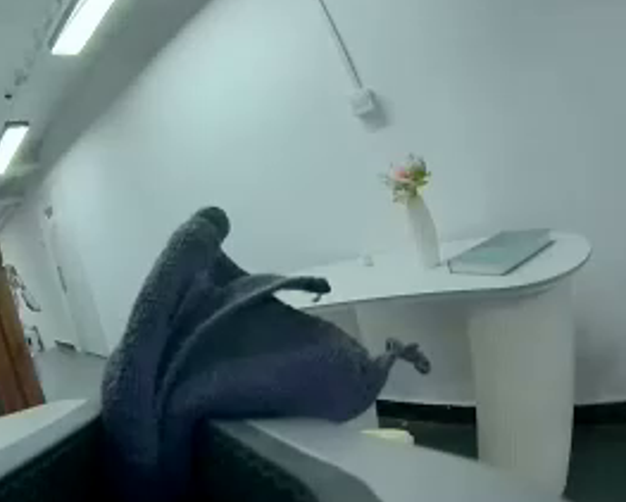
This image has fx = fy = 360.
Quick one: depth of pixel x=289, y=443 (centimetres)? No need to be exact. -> 8 cm
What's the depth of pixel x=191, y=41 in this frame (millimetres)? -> 1703 mm
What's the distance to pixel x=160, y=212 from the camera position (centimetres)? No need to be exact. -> 220 cm
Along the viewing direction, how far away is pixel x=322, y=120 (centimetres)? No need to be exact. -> 152 cm
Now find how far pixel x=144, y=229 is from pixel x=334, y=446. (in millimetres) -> 2547 mm
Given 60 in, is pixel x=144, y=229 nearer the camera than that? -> nope
